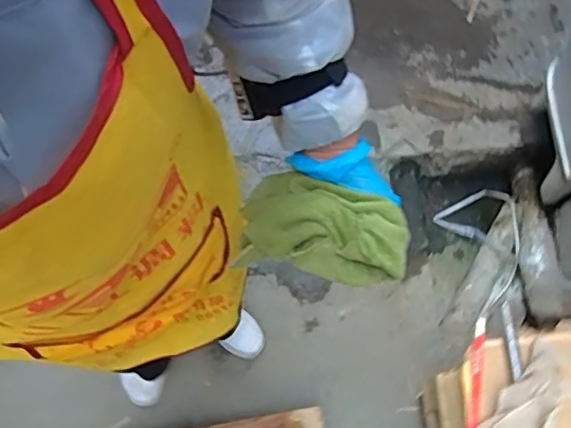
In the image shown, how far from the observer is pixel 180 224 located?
50.1 cm

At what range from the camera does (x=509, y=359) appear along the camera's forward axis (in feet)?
2.977

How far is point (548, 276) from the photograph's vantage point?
138.3 cm

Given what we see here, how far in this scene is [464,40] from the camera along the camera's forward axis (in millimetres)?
1618

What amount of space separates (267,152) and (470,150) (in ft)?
1.784

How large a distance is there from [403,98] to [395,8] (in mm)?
269

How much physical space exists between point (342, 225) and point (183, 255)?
0.153m

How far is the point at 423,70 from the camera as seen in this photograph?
5.338ft

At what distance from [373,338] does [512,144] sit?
633 mm

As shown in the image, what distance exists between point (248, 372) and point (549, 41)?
1232 millimetres

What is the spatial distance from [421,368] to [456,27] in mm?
946

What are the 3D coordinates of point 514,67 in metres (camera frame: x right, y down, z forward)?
(0.644, -0.404, 1.628)

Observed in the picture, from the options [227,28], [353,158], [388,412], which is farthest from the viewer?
[388,412]

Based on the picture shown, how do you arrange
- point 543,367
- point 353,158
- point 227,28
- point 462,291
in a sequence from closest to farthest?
point 227,28, point 353,158, point 543,367, point 462,291

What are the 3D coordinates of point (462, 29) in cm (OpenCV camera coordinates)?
(49.6, -50.5, 163.7)

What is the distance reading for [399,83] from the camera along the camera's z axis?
1.621m

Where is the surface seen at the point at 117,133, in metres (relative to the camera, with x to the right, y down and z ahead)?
(-0.077, -0.036, 0.280)

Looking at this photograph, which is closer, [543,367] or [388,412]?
[543,367]

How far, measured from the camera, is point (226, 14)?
0.441m

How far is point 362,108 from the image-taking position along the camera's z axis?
1.616ft

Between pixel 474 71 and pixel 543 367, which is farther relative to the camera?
pixel 474 71

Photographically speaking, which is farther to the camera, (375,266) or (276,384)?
(276,384)

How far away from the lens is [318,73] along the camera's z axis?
468mm
